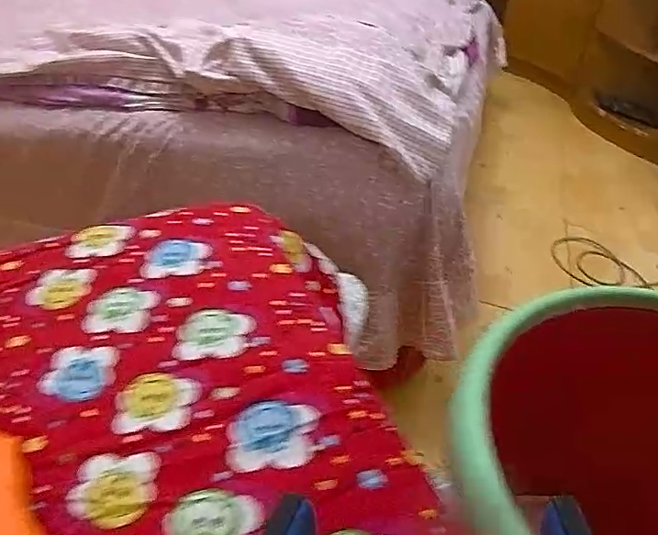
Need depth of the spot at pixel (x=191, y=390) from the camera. Approximately 25.7cm.
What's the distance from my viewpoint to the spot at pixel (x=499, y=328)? Approximately 28.2cm.
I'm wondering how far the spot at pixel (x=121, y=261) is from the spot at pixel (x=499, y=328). Approximately 22.8cm.
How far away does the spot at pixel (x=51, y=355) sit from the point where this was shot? Approximately 27.1cm.
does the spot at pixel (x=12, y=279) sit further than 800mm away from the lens No.
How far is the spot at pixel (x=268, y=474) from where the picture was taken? Approximately 22.2cm.
